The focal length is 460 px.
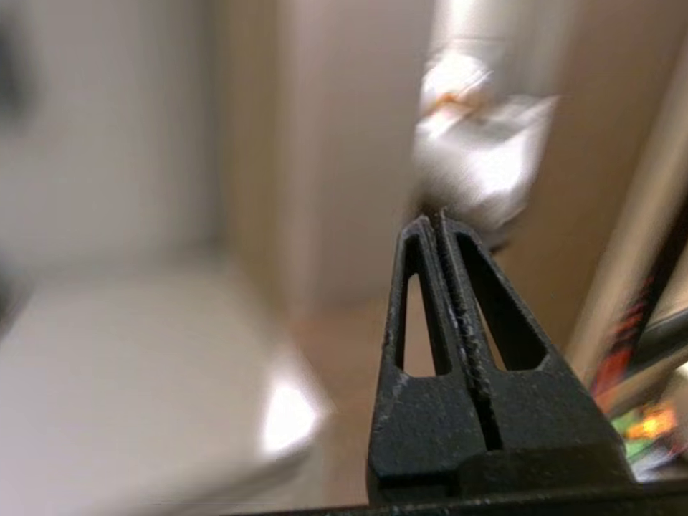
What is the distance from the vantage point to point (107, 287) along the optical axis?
1.530 feet

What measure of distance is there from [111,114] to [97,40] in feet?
0.221

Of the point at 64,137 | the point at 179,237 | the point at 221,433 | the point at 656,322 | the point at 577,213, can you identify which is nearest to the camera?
the point at 221,433

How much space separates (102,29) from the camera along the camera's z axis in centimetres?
42.1

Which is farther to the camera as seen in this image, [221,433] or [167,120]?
[167,120]

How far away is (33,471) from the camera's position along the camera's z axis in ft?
1.019

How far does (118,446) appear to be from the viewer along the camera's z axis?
0.333 metres

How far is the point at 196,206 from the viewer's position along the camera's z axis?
55.2 cm

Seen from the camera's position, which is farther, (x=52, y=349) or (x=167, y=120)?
(x=167, y=120)

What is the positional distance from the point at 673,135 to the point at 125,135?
2.960ft

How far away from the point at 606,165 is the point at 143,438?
918 millimetres

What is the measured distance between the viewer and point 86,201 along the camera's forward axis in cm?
49.6

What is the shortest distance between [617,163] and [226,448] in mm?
886

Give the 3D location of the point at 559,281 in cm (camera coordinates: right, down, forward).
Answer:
(46.8, 5.0, 97.2)

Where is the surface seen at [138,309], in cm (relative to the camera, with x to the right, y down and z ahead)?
(-19.5, 4.9, 44.6)

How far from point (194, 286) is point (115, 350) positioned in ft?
0.356

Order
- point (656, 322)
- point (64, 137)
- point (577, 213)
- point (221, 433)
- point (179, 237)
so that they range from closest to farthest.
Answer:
point (221, 433) < point (64, 137) < point (179, 237) < point (577, 213) < point (656, 322)

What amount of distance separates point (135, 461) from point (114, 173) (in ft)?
0.986

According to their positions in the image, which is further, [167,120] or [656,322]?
[656,322]

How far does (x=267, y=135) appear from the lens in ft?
1.600

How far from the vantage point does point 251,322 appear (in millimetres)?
455

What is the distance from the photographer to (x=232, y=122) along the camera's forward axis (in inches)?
19.89

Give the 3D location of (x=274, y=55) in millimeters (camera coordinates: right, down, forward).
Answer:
(-68, -197, 450)
